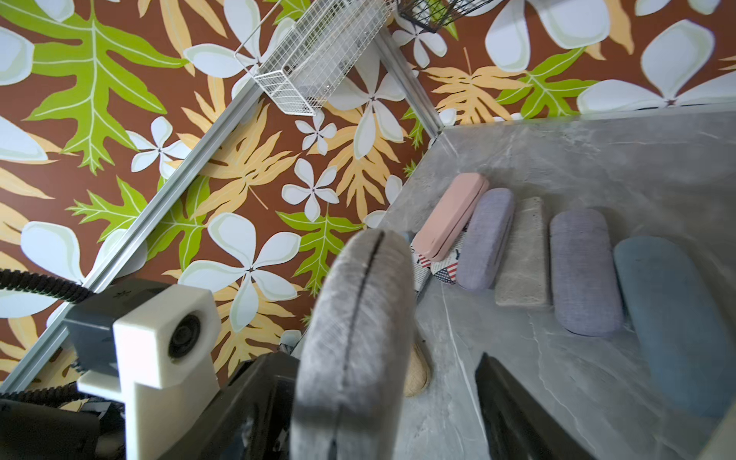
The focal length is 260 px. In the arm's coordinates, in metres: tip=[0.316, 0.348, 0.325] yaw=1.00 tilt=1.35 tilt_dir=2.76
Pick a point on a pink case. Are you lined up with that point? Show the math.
Pink case: pixel (446, 222)
Going straight down, the gripper lands: below the picture
Offset right in the picture ≈ -0.017 m
Offset up in the picture ≈ 0.293 m
Picture right, in the arm's axes = (cos(yaw), sin(yaw)) = (cos(1.00), sin(1.00)) = (0.540, 0.841)
Picture up, in the arm's axes = (-sin(yaw), cos(yaw)) = (-0.841, 0.540)
Move = offset right * picture right + offset up * picture up = -0.017 * (0.540, 0.841) + 0.293 * (-0.841, 0.540) = (-0.256, 0.144) m
Goal = tip + move = (0.316, 0.348) + (-0.256, 0.144) = (0.060, 0.492) m
Length of the move = sqrt((-0.256)^2 + 0.144^2) = 0.294 m
Lined up (within 0.02 m)? 0.294 >= 0.02, so no
